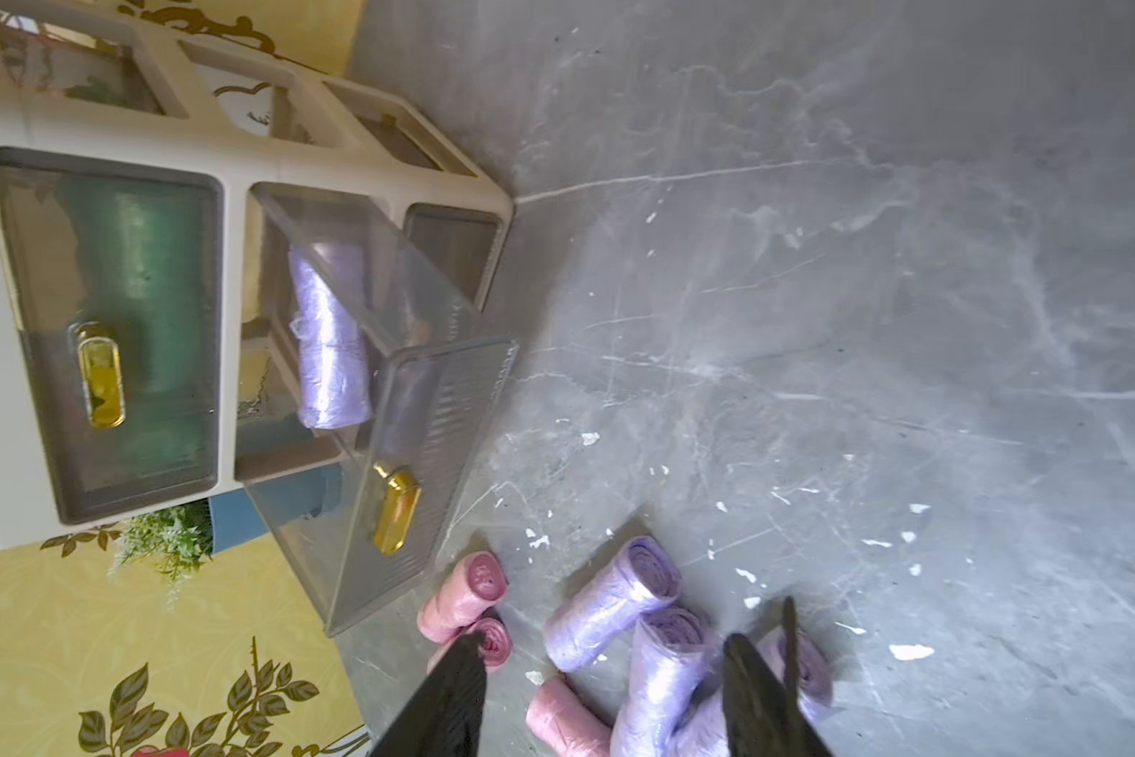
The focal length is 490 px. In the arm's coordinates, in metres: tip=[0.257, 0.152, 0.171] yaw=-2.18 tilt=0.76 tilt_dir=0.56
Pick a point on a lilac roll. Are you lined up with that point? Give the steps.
Lilac roll: at (635, 586)
Spot straight below the gripper: (839, 451)
Error right in the picture ≈ -0.086 m
Error up in the picture ≈ -0.084 m
Picture right, in the arm's axes = (cos(yaw), sin(yaw)) = (cos(-2.18), sin(-2.18)) = (-0.572, -0.820)
Picture up, in the arm's axes = (-sin(yaw), cos(yaw)) = (0.820, -0.572)
Move = error right × picture right + error up × picture up = -0.086 × (-0.572, -0.820) + (-0.084) × (0.820, -0.572) = (-0.020, 0.119) m
New position = tip + move = (0.257, 0.152) + (-0.020, 0.119) = (0.237, 0.271) m
Distance to move = √((-0.020)² + 0.119²) = 0.121 m
Lined up (within 0.02 m)? 0.121 ≥ 0.02, so no
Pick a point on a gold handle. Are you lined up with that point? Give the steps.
Gold handle: at (98, 352)
Spot straight below the gripper: (839, 451)
Error right in the picture ≈ -0.244 m
Error up in the picture ≈ 0.038 m
Picture right, in the arm's axes = (cos(yaw), sin(yaw)) = (cos(-2.18), sin(-2.18)) = (-0.572, -0.820)
Picture up, in the arm's axes = (-sin(yaw), cos(yaw)) = (0.820, -0.572)
Move = error right × picture right + error up × picture up = -0.244 × (-0.572, -0.820) + 0.038 × (0.820, -0.572) = (0.171, 0.178) m
New position = tip + move = (0.257, 0.152) + (0.171, 0.178) = (0.428, 0.330) m
Distance to move = √(0.171² + 0.178²) = 0.247 m
Lined up (within 0.02 m)? 0.247 ≥ 0.02, so no
